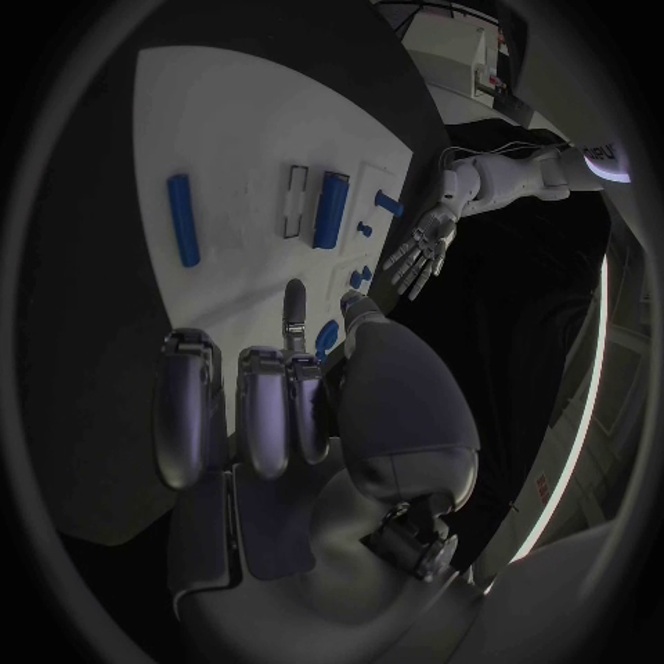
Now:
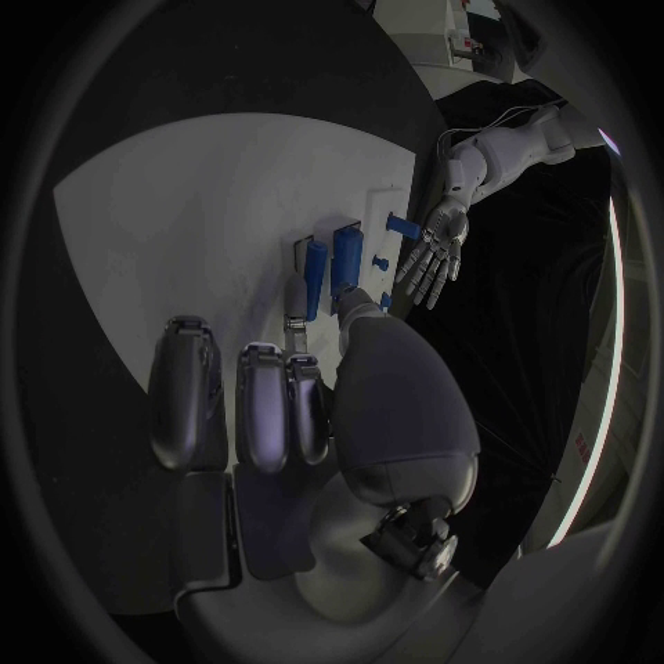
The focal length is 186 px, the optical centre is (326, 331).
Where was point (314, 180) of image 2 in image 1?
[316, 134]
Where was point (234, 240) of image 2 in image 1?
[243, 152]
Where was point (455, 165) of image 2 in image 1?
[450, 175]
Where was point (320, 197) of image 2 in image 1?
[319, 149]
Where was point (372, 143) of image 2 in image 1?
[373, 125]
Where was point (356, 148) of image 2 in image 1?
[357, 123]
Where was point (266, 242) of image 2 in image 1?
[267, 166]
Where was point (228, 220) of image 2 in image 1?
[242, 135]
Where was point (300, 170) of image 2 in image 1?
[306, 121]
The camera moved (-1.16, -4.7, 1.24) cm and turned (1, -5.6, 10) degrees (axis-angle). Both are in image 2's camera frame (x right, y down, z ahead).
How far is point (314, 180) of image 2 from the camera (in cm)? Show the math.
Same point in image 1: (316, 134)
Lens distortion: too large to triangulate
Depth ≈ 12.7 cm
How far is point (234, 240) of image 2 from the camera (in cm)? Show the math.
Same point in image 1: (243, 152)
Lens distortion: too large to triangulate
Depth ≈ 9.9 cm
